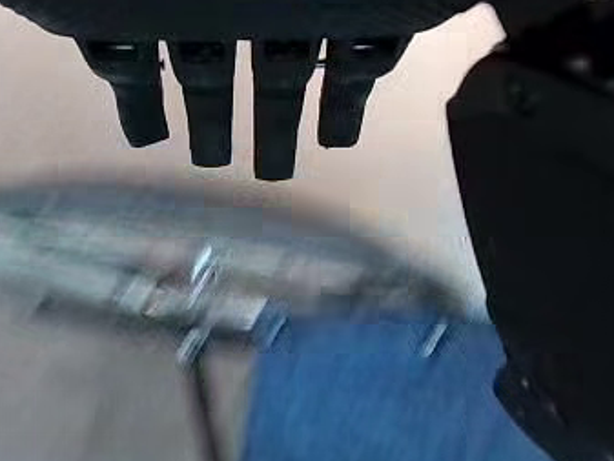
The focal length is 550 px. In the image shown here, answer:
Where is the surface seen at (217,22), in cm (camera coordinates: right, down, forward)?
(-1.2, -2.8, 7.3)

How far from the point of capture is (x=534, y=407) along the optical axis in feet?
0.300

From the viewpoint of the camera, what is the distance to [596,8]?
0.056m

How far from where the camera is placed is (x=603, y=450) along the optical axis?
0.083m

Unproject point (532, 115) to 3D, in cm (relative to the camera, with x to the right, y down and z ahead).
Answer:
(2.3, -1.2, 5.8)

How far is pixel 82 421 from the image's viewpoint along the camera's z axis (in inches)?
22.04

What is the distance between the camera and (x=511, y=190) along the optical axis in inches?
2.62

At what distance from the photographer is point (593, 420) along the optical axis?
0.265 feet

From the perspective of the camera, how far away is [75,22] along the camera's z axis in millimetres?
70

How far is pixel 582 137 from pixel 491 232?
21mm

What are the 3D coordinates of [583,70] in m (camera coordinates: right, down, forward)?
(0.026, -0.015, 0.054)

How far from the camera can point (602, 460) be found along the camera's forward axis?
0.278 feet

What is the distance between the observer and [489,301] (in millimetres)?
84
